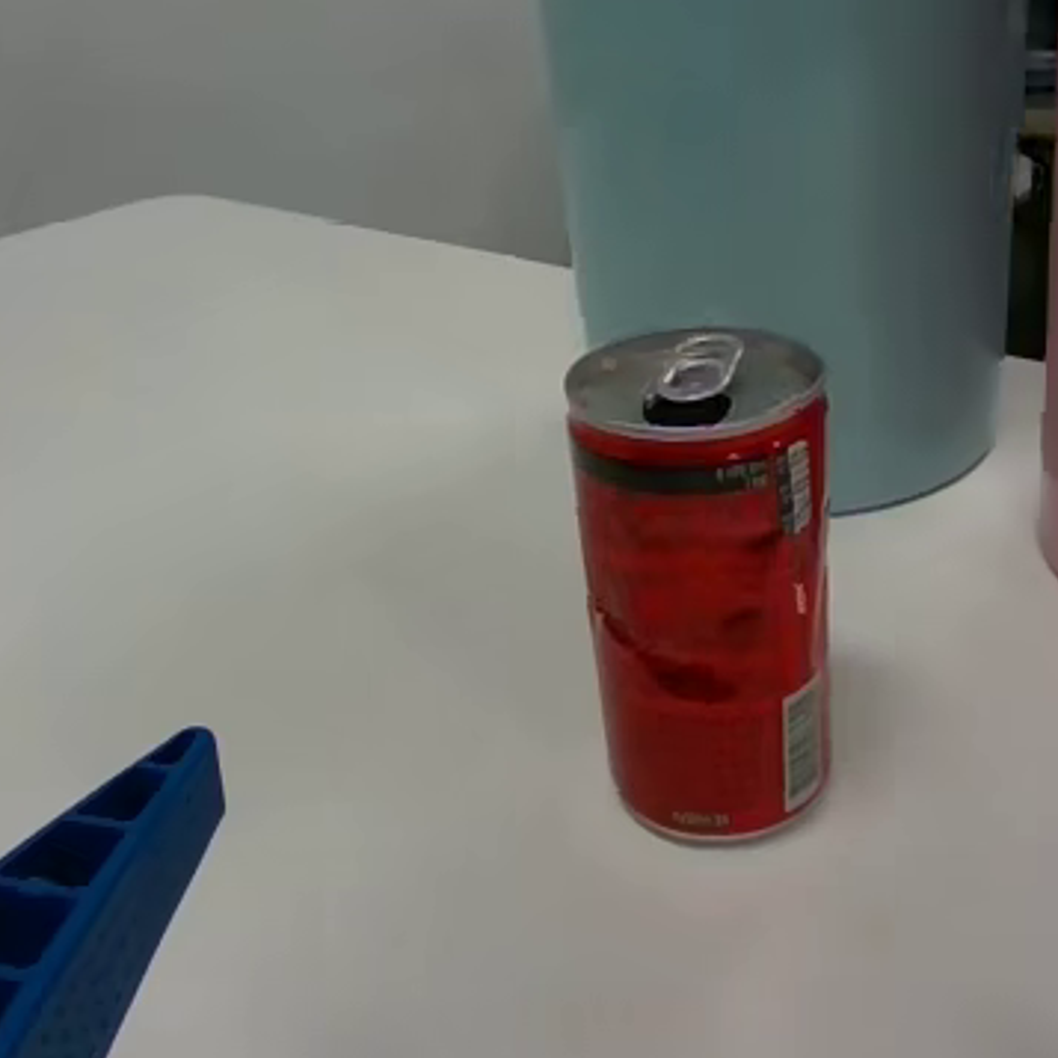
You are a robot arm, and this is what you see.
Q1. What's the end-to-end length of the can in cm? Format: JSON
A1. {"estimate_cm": 11.1}

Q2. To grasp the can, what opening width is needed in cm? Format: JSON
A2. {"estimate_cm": 4.8}

